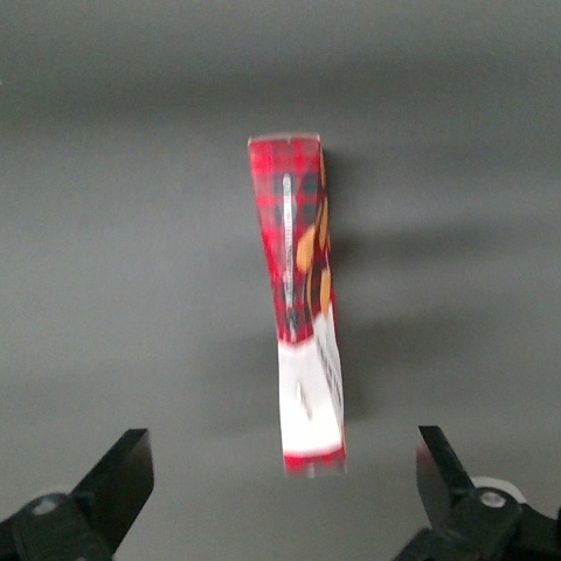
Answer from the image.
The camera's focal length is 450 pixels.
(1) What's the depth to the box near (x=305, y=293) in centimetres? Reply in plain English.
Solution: The distance between the lens and the box is 26.8 cm.
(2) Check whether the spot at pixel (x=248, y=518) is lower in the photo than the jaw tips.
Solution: Yes.
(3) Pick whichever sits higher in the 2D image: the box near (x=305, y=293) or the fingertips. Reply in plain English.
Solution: In the 2D image, the box near (x=305, y=293) appears higher than the fingertips.
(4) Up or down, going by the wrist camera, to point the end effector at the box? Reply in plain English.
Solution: Going by the hand-eye camera, the hand must shift toward the box up.
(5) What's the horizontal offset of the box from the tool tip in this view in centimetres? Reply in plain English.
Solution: Measured sideways from the fingers, the position of the box is 0.8 cm to the right.
